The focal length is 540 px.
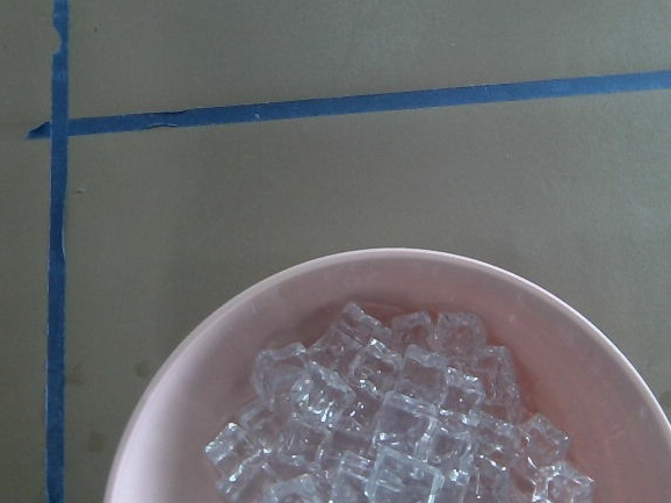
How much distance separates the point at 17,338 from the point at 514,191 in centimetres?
28.5

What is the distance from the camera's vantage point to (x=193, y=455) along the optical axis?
0.775 ft

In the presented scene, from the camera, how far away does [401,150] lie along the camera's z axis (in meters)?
0.297

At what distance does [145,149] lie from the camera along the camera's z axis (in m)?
0.307

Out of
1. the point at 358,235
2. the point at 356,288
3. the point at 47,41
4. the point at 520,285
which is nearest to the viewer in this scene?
the point at 520,285

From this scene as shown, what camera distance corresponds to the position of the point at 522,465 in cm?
23.8

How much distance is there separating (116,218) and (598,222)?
0.265 m

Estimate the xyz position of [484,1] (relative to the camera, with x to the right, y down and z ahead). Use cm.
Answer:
(8.5, -14.3, 30.3)

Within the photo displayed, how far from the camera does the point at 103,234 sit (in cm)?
30.3

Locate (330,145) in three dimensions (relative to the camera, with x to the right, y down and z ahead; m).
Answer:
(-0.003, -0.059, 0.300)

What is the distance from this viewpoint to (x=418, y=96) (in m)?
0.300

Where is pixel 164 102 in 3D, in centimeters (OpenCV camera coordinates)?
(-9.8, -8.5, 30.9)

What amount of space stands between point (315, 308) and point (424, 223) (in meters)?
0.092

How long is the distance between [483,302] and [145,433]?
138mm

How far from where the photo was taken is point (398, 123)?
0.299m

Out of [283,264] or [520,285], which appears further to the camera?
[283,264]

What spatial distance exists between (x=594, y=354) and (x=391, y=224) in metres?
0.131

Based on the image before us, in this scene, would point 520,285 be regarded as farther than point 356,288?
No

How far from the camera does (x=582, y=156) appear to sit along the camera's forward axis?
0.291 metres

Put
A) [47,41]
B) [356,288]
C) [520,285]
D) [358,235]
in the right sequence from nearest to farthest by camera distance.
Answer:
[520,285] → [356,288] → [358,235] → [47,41]

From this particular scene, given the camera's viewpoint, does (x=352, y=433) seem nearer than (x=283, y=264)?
Yes

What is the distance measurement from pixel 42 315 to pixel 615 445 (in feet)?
0.948

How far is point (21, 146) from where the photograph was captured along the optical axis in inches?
12.26
